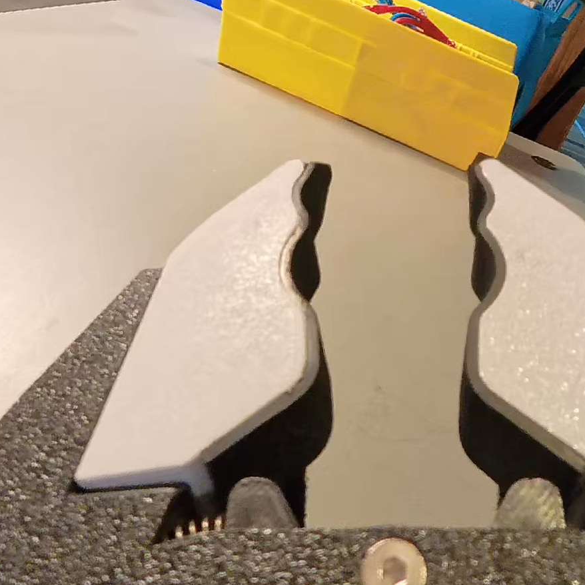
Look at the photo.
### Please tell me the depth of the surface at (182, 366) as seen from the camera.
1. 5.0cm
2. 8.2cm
2. 8.2cm

